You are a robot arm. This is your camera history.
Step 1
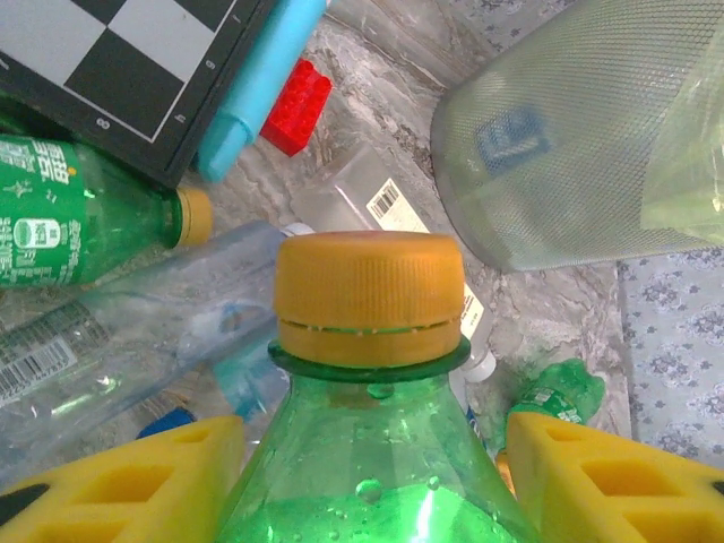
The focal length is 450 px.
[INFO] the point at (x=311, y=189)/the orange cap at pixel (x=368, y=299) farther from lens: The point at (x=311, y=189).
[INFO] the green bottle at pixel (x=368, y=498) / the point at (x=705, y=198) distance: 30.2 cm.
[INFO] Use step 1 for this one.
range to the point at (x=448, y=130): 41.1 cm.
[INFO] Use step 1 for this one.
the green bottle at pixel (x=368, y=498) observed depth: 6.2 cm.
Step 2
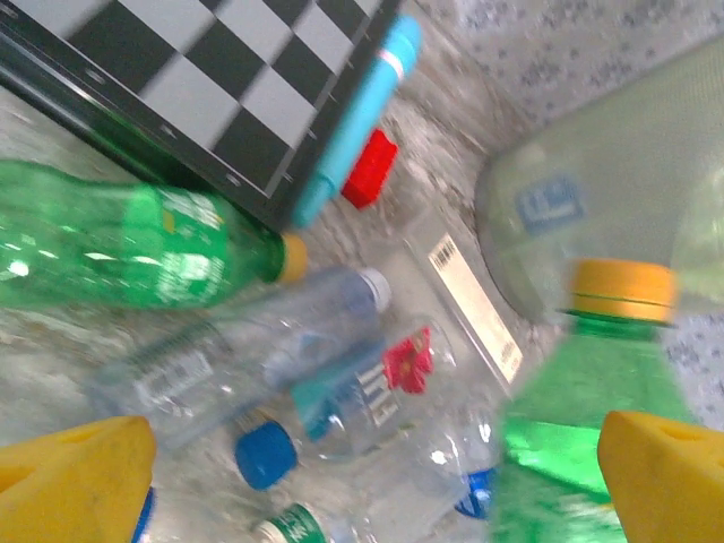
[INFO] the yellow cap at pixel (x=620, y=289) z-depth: 12.6 cm.
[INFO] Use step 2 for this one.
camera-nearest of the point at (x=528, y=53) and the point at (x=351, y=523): The point at (x=351, y=523).
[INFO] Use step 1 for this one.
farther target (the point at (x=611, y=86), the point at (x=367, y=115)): The point at (x=367, y=115).
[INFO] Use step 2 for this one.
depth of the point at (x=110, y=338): 22.8 cm.
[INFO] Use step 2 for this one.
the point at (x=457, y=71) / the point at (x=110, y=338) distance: 45.3 cm.
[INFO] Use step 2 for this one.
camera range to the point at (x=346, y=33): 33.5 cm.
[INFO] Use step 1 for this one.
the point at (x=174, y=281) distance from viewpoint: 20.0 cm.
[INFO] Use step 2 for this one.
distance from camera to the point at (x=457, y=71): 50.8 cm.
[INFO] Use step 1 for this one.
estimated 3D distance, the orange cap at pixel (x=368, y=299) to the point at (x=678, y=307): 77.1 cm.
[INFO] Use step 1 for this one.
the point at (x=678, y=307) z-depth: 67.0 cm.
